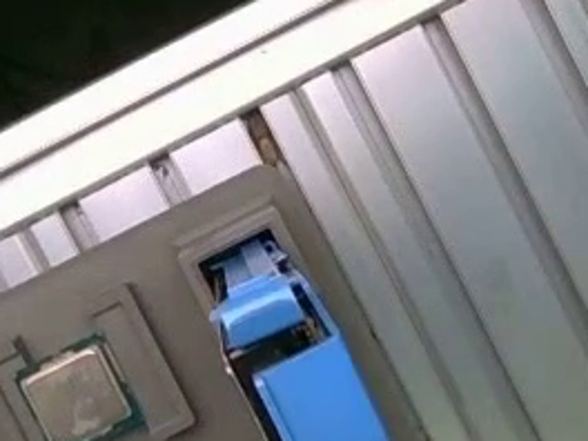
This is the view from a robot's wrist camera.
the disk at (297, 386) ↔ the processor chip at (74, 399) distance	16.0 cm
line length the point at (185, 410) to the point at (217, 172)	9.1 cm
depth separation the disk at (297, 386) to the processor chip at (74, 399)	13.4 cm
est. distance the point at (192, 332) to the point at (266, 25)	12.2 cm
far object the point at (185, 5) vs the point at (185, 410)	the point at (185, 5)
